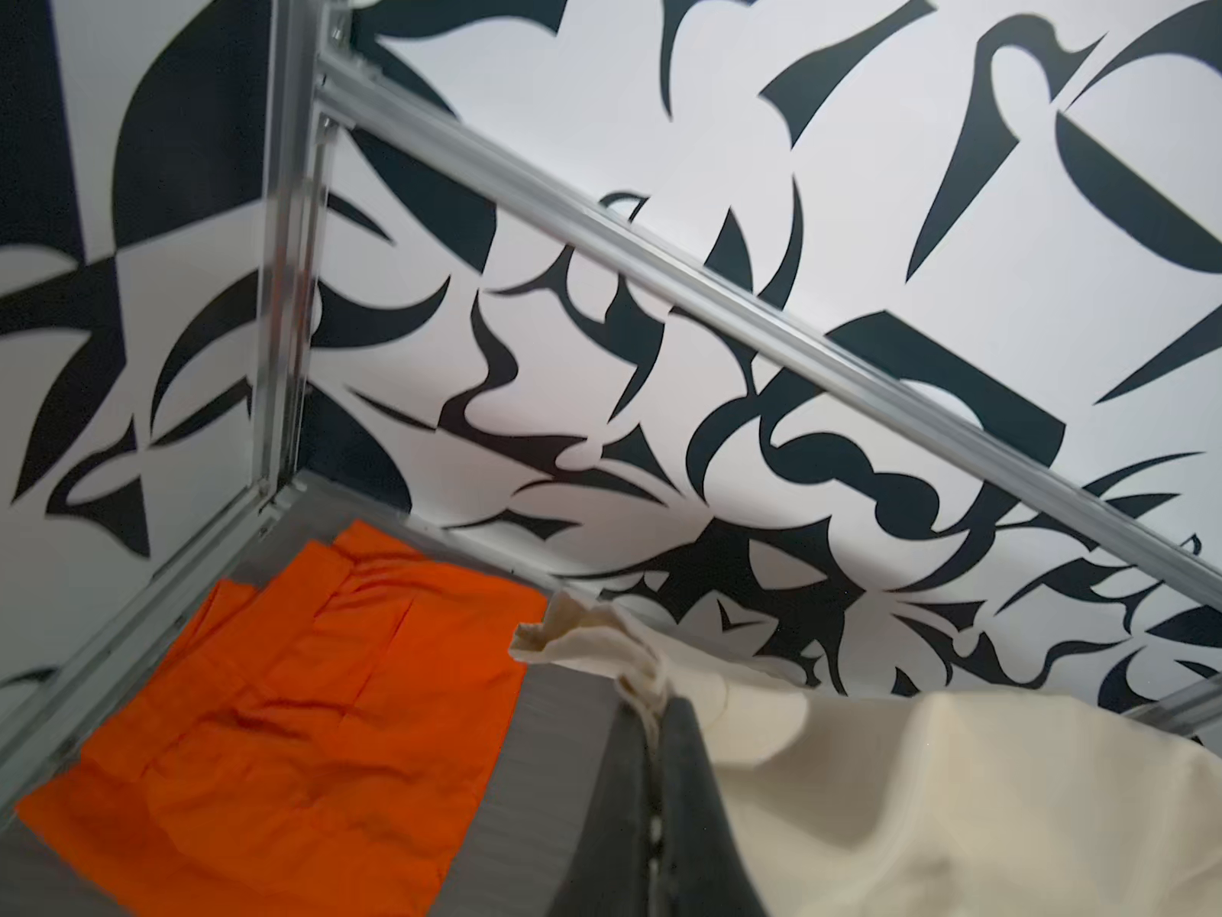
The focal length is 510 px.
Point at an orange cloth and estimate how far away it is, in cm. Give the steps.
Pixel: (282, 785)
Endpoints: (151, 680), (476, 806)
Span in pixels = sqrt((476 - 151)^2 + (806 - 680)^2) = 349 px
Actual span ≈ 26.8 cm
Distance from the camera = focal length * actual span / span in pixels = 510 * 26.8 / 349 = 39.2 cm
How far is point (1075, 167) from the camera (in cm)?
39.2
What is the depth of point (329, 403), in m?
0.58
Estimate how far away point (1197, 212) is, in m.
0.40
